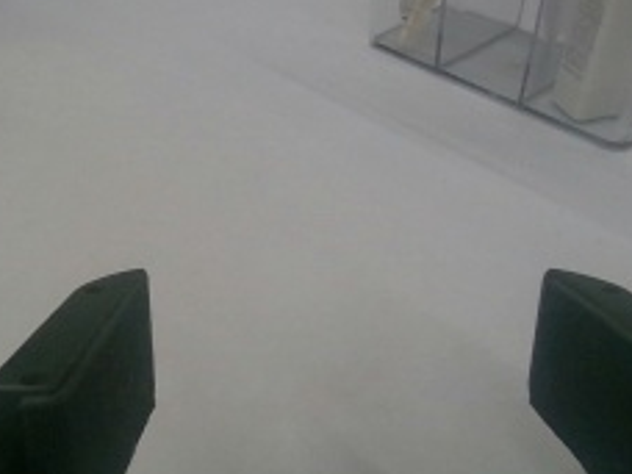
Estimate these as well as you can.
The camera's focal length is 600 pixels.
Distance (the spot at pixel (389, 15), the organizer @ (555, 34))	3.1 inches
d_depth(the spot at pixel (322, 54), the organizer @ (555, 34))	2.7 inches
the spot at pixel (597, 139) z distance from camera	8.7 inches
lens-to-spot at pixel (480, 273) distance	6.9 inches
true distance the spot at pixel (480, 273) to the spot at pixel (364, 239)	1.4 inches
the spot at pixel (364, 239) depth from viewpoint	7.4 inches
